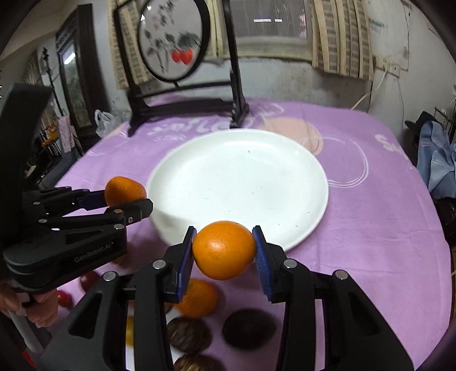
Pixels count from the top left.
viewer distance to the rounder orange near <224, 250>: 0.086m
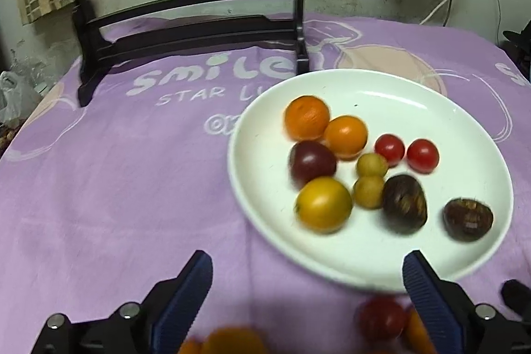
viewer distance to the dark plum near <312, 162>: 0.210m
